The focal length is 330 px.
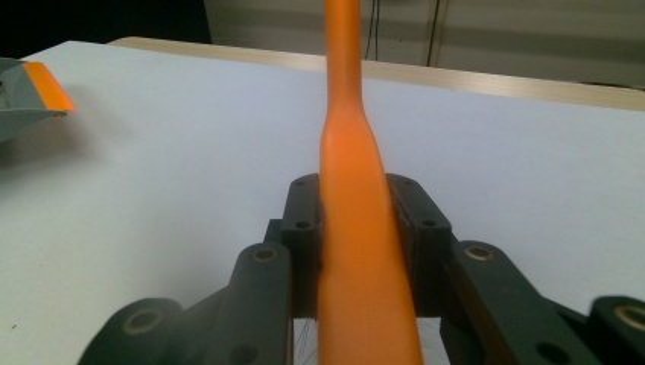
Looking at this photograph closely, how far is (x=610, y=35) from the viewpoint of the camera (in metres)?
1.06

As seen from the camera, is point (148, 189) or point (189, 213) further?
point (148, 189)

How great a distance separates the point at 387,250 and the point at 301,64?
419mm

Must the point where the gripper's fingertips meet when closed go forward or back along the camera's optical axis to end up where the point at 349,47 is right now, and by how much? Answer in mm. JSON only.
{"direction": "forward", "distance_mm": 46}

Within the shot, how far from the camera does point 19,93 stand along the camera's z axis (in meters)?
0.34

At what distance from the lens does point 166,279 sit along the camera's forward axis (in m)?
0.18

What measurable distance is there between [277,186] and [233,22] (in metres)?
1.51

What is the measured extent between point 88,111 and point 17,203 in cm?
13.9

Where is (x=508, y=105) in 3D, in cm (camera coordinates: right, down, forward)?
(17.2, -7.0, 30.3)

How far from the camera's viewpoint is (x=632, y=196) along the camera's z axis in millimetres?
210

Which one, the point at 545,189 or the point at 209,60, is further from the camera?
the point at 209,60

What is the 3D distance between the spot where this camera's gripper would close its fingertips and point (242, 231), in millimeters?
112

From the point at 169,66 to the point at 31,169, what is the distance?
21.4 centimetres

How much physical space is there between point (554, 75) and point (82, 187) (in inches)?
56.97

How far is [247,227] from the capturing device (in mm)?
207

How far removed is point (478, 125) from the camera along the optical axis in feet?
0.92

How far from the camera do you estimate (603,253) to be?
0.592 feet

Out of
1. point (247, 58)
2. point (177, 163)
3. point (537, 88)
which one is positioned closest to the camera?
point (177, 163)

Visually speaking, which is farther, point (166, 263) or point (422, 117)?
point (422, 117)

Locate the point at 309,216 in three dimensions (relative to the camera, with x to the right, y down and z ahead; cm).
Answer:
(-0.3, 0.9, 8.3)

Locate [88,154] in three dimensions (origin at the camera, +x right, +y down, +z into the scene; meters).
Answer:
(-0.198, -0.023, 0.279)

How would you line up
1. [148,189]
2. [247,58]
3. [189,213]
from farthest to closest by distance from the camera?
[247,58], [148,189], [189,213]

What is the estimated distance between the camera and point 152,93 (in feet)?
1.20

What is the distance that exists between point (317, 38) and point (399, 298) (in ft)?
4.93

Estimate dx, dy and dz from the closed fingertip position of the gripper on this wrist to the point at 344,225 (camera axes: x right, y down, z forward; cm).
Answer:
(-0.3, 0.5, -2.4)

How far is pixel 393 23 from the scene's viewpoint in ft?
4.25

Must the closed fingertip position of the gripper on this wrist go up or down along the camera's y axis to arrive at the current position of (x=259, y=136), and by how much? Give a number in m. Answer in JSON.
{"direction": "up", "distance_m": 0.046}
